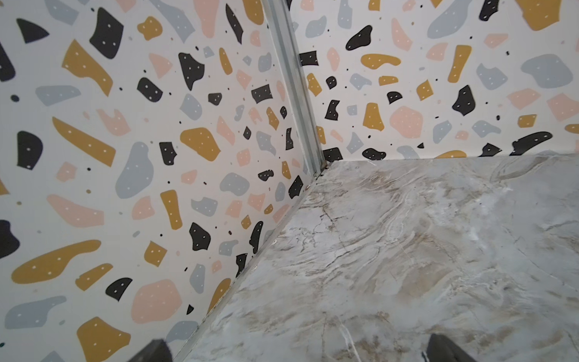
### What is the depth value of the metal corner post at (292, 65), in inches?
That's 20.4 inches.

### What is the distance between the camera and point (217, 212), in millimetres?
The camera is 407 millimetres from point (217, 212).

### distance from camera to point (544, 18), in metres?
Maybe 0.328 metres.

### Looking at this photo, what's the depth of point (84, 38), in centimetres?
Roughly 28.4 centimetres from the viewpoint.

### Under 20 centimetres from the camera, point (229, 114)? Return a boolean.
False

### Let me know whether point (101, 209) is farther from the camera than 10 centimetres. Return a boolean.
True

